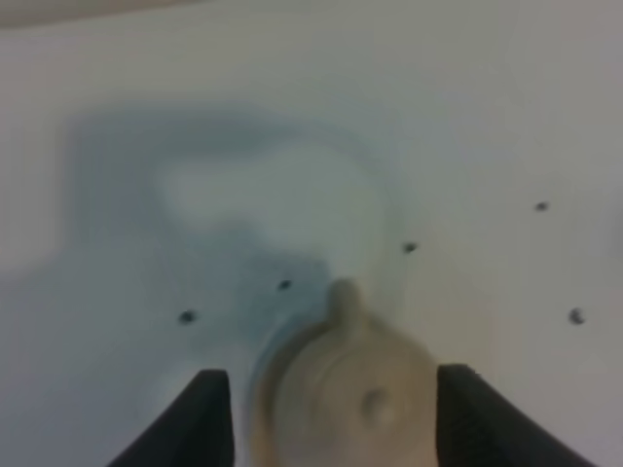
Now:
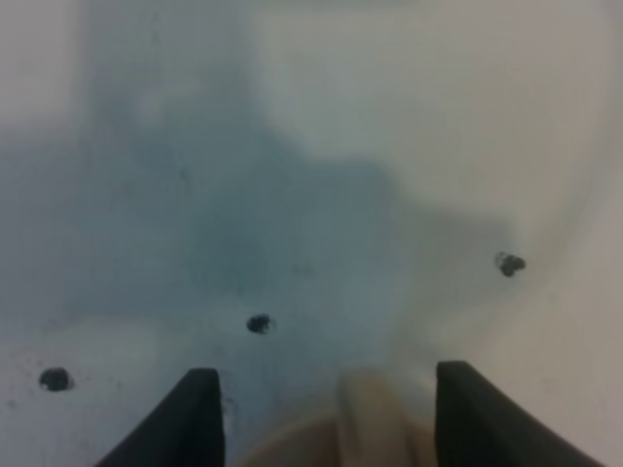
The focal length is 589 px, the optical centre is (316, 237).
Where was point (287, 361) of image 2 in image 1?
[289, 287]
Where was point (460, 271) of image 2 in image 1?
[370, 239]
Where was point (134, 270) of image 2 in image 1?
[210, 248]
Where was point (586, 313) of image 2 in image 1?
[436, 255]
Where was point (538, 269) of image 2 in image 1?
[409, 236]
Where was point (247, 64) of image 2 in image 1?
[255, 150]
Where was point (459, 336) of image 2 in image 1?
[374, 270]
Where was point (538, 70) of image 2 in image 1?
[396, 143]
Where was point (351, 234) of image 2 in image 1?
[314, 225]
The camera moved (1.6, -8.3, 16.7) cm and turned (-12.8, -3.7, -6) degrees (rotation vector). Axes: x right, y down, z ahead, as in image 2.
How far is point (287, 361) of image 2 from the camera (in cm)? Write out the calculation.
Match in image 1: (289, 287)
Lens distortion: small
Without the rotation = (289, 287) rotated by (12.8, 3.7, 6) degrees = (329, 154)
Parallax in y = 154 - 361 = -207 px
Pixels from centre = 154 - 237 = -83 px
Depth = (focal length * move down - pixels from centre * move ahead) / parallax = (589 * (-8.3) - (-83) * 16.7) / (-207) = (-4888.7 - (-1386.1)) / (-207) = -3502.6 / (-207) = 16.9 cm
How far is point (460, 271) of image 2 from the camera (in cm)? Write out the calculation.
Match in image 1: (370, 239)
Lens distortion: small
Without the rotation = (370, 239) rotated by (12.8, 3.7, 6) degrees = (417, 113)
Parallax in y = 113 - 271 = -158 px
Pixels from centre = 113 - 237 = -124 px
Depth = (focal length * move down - pixels from centre * move ahead) / parallax = (589 * (-8.3) - (-124) * 16.7) / (-158) = (-4888.7 - (-2070.8)) / (-158) = -2817.9 / (-158) = 17.8 cm
